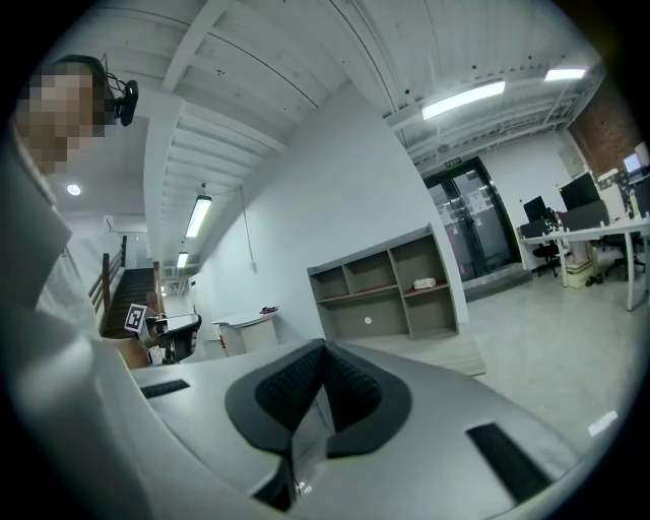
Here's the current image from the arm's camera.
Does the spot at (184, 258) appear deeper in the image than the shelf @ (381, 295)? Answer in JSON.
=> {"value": true}
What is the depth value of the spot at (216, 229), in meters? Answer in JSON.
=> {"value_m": 2.560}
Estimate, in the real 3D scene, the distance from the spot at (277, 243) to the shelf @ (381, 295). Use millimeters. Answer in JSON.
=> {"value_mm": 1101}
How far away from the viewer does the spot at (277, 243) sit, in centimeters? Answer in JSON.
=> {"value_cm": 152.8}
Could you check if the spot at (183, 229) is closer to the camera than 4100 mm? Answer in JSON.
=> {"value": true}
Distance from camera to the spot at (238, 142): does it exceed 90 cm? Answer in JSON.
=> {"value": true}
